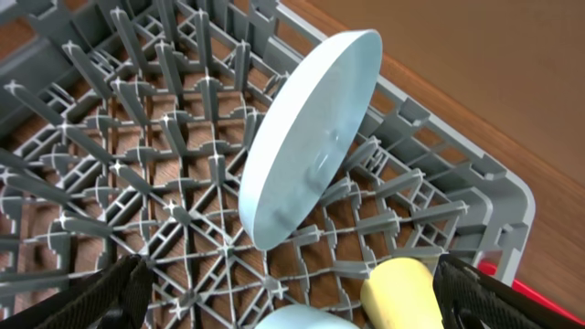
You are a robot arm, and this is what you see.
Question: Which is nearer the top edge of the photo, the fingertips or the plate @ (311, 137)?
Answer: The plate @ (311, 137)

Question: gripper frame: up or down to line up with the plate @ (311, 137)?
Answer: Down

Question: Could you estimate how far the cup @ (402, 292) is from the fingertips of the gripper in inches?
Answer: 7.7 in

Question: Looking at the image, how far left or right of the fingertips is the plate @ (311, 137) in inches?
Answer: Right by 0.7 in

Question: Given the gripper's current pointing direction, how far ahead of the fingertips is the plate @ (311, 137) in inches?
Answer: 7.5 in

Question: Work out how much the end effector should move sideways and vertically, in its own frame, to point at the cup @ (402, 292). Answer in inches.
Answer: Right by 3.7 in, down by 5.3 in

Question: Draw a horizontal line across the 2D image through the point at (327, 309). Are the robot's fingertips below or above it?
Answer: Above

